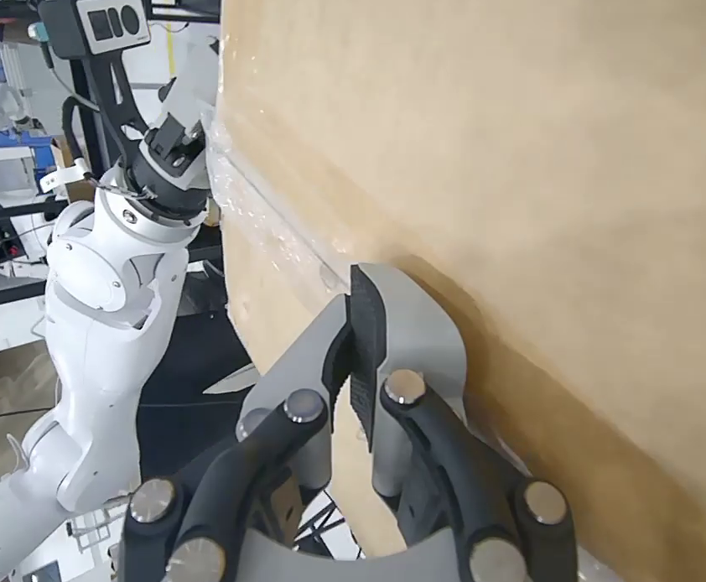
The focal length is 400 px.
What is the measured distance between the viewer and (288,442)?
3.28 inches

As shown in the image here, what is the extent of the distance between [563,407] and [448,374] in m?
0.039

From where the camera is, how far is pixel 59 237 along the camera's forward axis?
1.086 ft

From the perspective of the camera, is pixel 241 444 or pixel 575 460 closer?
pixel 241 444

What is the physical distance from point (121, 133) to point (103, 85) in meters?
0.033

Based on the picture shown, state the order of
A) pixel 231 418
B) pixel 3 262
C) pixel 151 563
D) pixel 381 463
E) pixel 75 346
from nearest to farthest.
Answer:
pixel 151 563 < pixel 381 463 < pixel 75 346 < pixel 231 418 < pixel 3 262

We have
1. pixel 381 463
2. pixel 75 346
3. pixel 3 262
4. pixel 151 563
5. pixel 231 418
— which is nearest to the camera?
pixel 151 563

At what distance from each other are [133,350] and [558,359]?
38.1 centimetres

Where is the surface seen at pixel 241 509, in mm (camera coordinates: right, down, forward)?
(-20, 38, 72)

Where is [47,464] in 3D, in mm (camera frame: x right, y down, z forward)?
(-333, 189, 442)

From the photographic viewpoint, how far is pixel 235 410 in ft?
2.815

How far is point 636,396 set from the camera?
0.362ft

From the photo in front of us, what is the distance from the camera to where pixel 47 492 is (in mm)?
440

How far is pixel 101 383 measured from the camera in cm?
40.8

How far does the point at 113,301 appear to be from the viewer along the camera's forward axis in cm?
34.6

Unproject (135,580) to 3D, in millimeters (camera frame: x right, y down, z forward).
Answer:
(-34, 46, 65)

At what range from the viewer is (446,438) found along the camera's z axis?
0.082 meters

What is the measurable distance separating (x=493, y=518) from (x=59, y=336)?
432mm

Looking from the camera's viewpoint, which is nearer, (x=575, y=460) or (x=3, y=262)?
(x=575, y=460)

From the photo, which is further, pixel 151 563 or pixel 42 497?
pixel 42 497

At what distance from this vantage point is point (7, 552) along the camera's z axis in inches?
16.16

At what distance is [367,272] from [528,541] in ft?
0.239
